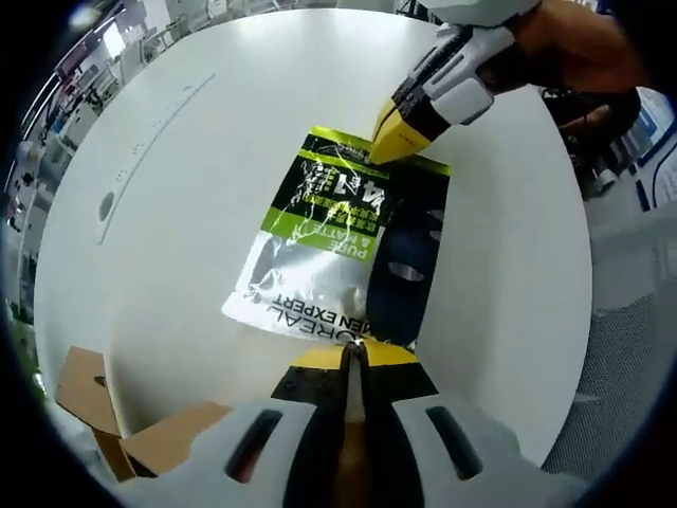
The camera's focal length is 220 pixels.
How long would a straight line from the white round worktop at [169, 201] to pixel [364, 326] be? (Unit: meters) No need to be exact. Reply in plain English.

approx 0.19 m

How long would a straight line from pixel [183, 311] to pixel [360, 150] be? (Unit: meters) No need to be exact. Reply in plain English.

approx 0.18 m

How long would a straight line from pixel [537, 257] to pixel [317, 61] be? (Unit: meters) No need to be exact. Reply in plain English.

approx 0.33 m

